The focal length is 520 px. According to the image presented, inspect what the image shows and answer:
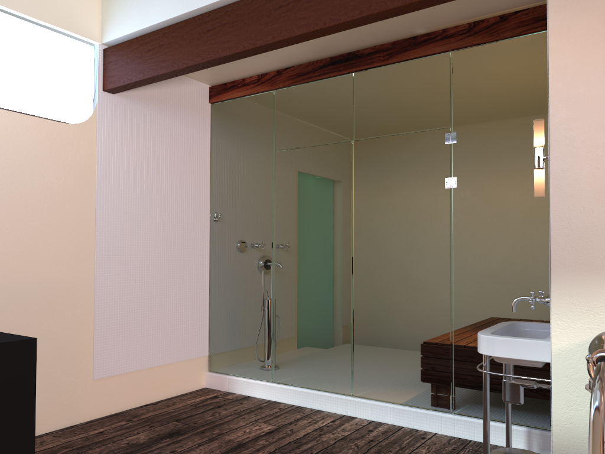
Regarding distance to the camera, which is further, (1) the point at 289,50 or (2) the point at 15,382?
(1) the point at 289,50

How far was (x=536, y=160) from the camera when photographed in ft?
7.29

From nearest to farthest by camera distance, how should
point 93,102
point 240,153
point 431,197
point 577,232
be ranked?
point 577,232
point 431,197
point 93,102
point 240,153

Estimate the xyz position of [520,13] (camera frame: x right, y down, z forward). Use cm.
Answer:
(127, -136, 304)

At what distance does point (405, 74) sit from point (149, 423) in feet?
9.30

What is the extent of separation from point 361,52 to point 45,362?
2881 mm

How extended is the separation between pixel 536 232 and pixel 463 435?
129 centimetres

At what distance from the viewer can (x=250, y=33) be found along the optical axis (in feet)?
9.34

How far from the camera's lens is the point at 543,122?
7.31 ft

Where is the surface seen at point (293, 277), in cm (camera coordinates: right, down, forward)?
(-6, 22, 387)

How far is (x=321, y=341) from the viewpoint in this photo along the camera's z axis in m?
3.74

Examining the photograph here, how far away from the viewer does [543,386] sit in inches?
94.5

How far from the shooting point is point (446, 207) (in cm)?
323

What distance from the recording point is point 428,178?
331 cm

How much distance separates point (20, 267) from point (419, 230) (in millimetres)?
2422

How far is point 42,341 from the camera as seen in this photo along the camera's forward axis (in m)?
3.19

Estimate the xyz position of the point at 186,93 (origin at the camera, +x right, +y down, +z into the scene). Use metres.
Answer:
(-0.93, -1.23, 4.19)

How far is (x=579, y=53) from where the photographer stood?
1.92m

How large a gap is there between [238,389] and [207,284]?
887 millimetres

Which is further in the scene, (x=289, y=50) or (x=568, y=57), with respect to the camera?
(x=289, y=50)

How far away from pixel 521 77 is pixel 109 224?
9.08 ft

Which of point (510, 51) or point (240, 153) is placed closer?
point (510, 51)

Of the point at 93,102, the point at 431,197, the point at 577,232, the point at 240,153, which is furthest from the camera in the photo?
the point at 240,153
